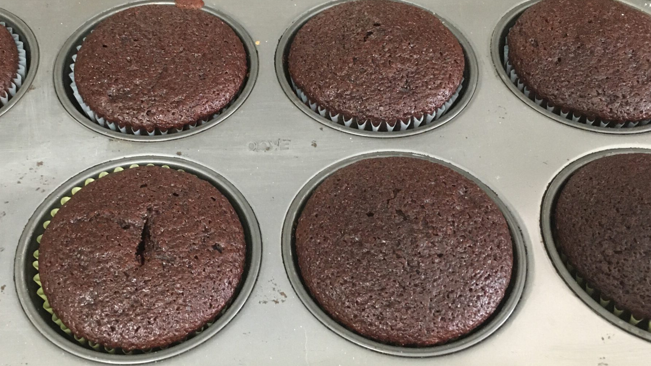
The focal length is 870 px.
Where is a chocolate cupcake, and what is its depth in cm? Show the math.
Location: (404, 250)
Edge pixels: (297, 220), (510, 280)
Size in pixels = √((510 - 297)² + (280 - 220)²) = 221 px
True size ≈ 6.9 cm
Distance from the camera = focal length × true size / size in pixels = 870 × 6.9 / 221 = 27.2 cm
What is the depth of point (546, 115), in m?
0.303
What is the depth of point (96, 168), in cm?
29.0
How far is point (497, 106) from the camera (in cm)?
30.6
